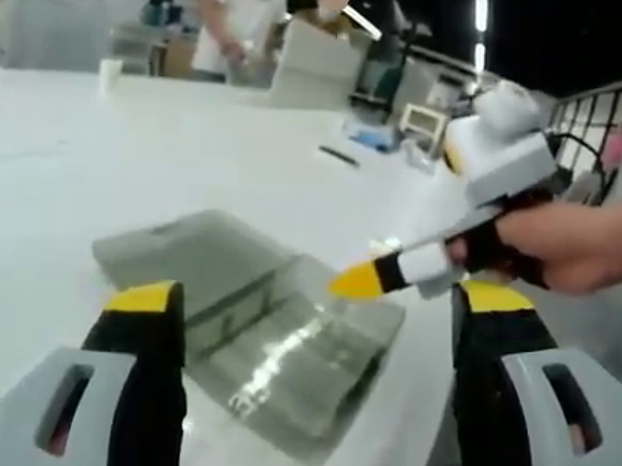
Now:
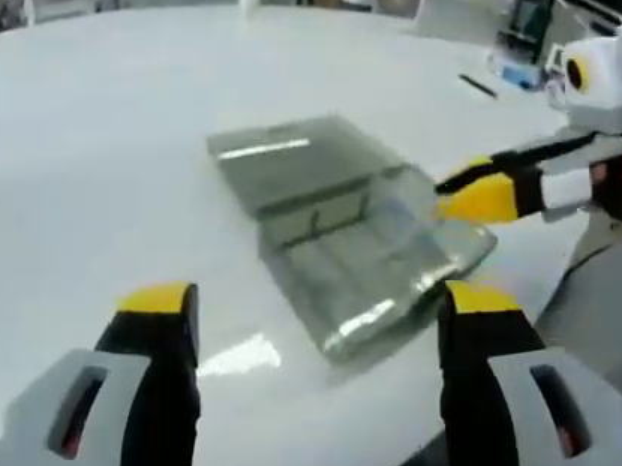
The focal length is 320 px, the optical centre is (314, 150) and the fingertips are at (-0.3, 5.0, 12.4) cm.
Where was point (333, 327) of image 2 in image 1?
[282, 423]
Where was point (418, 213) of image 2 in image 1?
[321, 300]
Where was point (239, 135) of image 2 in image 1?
[124, 239]
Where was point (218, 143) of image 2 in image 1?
[104, 249]
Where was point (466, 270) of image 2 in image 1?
[388, 344]
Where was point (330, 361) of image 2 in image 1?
[292, 457]
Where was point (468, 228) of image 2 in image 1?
[372, 306]
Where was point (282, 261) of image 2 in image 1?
[205, 369]
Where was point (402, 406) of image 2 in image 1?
out of view
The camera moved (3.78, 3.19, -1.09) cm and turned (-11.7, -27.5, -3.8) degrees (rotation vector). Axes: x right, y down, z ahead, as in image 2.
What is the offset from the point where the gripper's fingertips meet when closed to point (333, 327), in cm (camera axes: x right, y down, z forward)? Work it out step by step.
In image 1: (282, 423)
Lens distortion: too large to triangulate
Depth ≈ 15.8 cm
Right of the camera ≈ 1.1 cm
Down from the camera ≈ 9.9 cm
From the fingertips = (right, down, depth) - fingertips = (1.1, 9.9, 15.8) - (-0.3, 5.0, 12.4) = (1.4, 4.9, 3.4) cm
Between the fingers? no
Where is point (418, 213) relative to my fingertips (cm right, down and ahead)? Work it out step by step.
In image 1: (321, 300)
Lens distortion: too large to triangulate
Depth ≈ 29.5 cm
Right of the camera ≈ 10.2 cm
Down from the camera ≈ 6.1 cm
From the fingertips = (right, down, depth) - fingertips = (10.2, 6.1, 29.5) - (-0.3, 5.0, 12.4) = (10.5, 1.1, 17.1) cm
Between the fingers? no
